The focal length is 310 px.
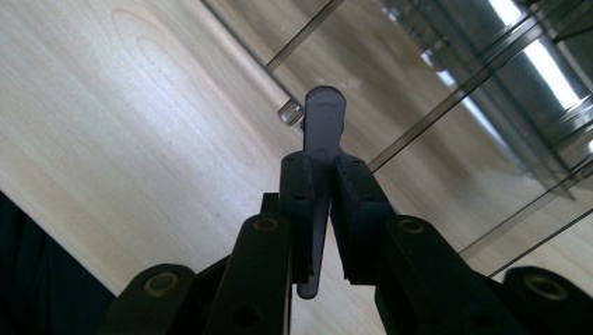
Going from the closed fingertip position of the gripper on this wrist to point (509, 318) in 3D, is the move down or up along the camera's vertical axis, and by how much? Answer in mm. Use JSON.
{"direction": "down", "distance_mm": 17}

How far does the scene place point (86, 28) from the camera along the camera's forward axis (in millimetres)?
184

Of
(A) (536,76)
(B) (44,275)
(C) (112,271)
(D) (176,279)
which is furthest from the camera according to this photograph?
(B) (44,275)

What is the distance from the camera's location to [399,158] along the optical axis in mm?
192

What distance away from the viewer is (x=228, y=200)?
0.198m

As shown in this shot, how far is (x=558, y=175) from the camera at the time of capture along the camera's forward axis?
19.2 centimetres

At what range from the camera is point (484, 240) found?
19.9 cm

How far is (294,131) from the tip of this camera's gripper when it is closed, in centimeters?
8.4

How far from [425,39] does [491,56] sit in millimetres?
41

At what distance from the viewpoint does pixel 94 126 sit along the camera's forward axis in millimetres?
192

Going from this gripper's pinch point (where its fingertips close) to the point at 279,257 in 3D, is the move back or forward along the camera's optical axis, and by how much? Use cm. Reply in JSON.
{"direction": "back", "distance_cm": 5.2}

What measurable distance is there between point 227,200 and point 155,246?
0.059 meters

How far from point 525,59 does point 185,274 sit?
0.219 m

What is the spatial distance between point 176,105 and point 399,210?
15.6 cm

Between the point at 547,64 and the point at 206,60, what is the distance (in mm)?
206

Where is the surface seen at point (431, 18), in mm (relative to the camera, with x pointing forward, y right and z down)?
(180, 81, -89)

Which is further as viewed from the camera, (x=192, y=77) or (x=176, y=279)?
(x=192, y=77)

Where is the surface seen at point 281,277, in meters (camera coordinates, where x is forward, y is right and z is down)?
(0.056, -0.003, 0.020)

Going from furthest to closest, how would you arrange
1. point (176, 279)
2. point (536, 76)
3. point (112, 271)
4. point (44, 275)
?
1. point (44, 275)
2. point (112, 271)
3. point (536, 76)
4. point (176, 279)

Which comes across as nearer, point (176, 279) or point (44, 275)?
point (176, 279)

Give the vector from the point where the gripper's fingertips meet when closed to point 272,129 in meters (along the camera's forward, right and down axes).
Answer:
(0.079, -0.024, -0.030)

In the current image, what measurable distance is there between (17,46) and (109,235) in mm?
130

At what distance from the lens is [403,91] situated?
0.186m

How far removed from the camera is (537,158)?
190 millimetres

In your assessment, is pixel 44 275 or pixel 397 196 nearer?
pixel 397 196

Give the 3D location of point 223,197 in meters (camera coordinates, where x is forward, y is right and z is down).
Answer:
(0.197, -0.047, 0.020)

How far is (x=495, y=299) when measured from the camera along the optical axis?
0.050m
